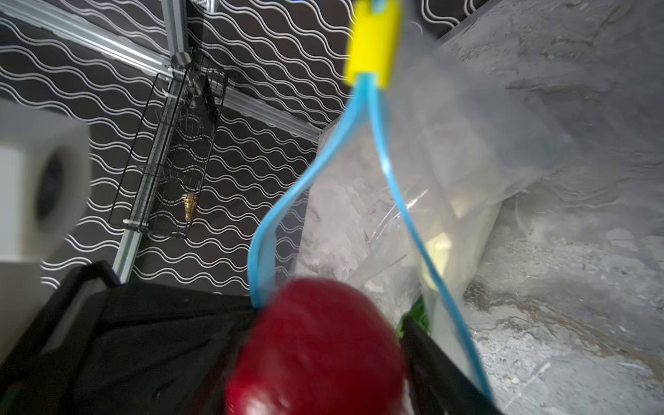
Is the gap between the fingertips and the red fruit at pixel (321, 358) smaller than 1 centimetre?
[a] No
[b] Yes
a

